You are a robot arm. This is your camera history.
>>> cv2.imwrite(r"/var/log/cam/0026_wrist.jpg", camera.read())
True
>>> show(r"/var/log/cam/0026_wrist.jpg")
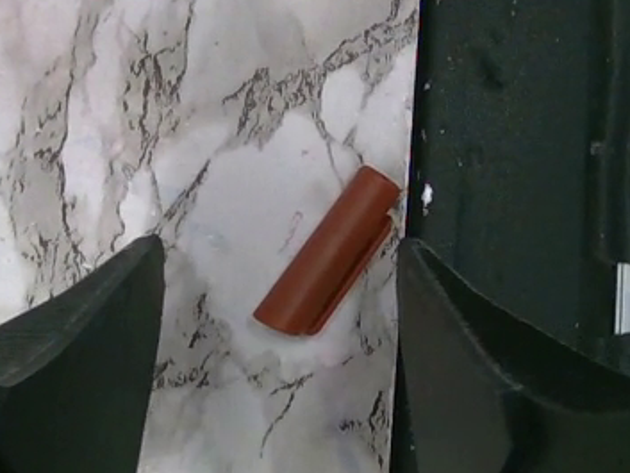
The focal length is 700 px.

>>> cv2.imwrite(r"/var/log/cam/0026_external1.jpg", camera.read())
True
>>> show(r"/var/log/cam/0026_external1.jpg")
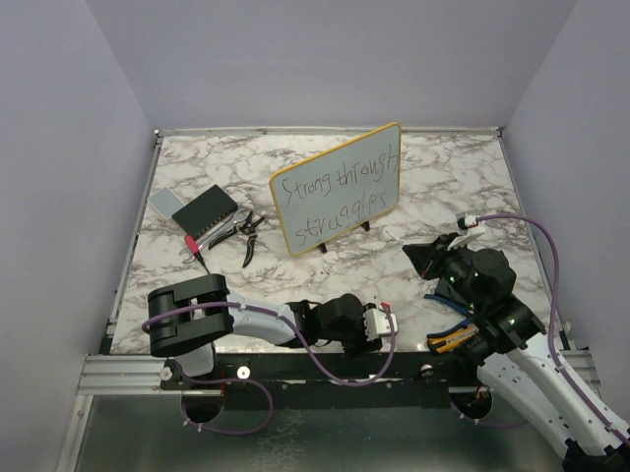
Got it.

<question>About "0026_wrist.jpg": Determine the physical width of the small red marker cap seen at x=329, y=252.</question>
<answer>0.6 inches wide.</answer>
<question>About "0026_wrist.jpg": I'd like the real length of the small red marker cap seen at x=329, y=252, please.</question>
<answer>Roughly 1.7 inches.</answer>
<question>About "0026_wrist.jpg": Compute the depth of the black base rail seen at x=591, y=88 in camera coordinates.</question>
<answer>It's 6.5 inches away.</answer>
